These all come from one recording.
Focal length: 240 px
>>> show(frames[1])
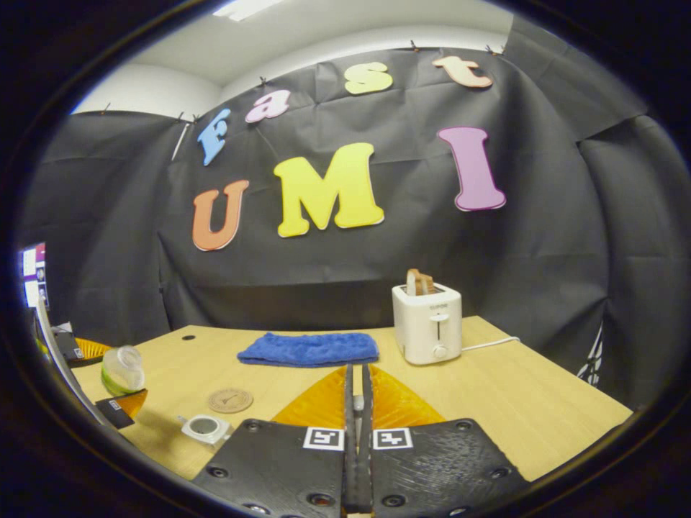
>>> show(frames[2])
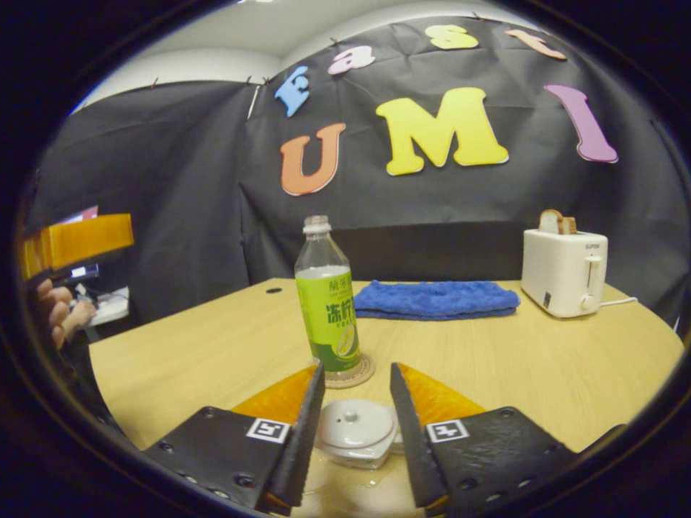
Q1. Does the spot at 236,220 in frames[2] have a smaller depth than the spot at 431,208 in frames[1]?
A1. nope

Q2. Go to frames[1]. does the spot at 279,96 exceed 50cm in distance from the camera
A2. yep

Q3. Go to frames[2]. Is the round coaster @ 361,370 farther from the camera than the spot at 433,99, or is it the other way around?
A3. spot at 433,99

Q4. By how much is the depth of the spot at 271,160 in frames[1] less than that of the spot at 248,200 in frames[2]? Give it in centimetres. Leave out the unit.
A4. 18

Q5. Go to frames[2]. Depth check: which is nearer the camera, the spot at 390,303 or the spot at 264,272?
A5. spot at 390,303

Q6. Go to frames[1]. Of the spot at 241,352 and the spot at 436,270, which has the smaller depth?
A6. spot at 241,352

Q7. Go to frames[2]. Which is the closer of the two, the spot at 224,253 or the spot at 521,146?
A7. spot at 521,146

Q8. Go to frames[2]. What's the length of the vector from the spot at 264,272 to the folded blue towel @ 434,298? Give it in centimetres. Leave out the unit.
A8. 78

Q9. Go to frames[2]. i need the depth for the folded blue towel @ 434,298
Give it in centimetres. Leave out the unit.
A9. 43

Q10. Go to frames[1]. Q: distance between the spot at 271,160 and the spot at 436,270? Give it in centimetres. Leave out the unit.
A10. 74

